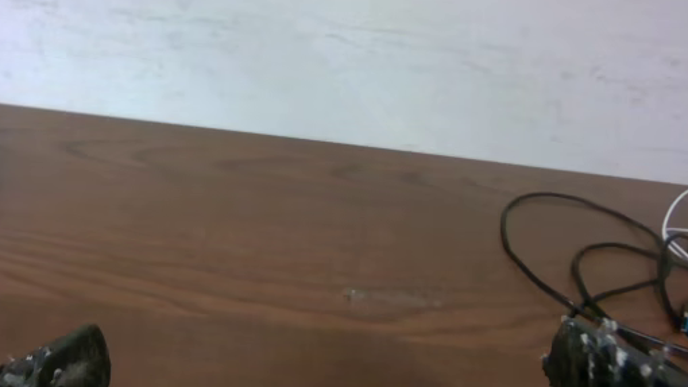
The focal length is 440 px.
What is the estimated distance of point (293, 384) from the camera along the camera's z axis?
0.276 m

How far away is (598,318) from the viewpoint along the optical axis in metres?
0.368

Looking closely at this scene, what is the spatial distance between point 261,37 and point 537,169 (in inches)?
16.48

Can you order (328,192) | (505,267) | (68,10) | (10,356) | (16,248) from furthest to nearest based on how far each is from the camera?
(68,10) > (328,192) > (505,267) > (16,248) > (10,356)

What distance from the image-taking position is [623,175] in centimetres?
64.4

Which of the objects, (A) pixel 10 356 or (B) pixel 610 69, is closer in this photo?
(A) pixel 10 356

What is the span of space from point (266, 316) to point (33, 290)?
177mm

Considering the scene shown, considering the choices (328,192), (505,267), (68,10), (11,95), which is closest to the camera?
(505,267)

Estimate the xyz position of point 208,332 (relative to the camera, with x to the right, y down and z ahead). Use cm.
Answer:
(-9.7, 9.9, 30.3)

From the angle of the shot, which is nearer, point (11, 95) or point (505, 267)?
point (505, 267)

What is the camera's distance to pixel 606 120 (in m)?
0.605

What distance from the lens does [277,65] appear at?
572 millimetres

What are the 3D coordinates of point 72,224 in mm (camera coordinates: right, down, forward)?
(-250, 28, 387)

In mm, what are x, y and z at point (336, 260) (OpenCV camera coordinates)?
(-7, 61, 393)

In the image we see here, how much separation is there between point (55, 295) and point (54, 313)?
1.8 cm

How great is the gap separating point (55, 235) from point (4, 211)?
70mm

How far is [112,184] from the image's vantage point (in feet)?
1.493

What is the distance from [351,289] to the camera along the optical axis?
0.363 metres

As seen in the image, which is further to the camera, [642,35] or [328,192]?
[642,35]

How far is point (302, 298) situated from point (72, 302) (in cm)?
17.2

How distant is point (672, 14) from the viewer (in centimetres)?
54.2

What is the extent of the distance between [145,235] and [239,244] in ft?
0.283

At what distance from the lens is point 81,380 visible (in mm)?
80
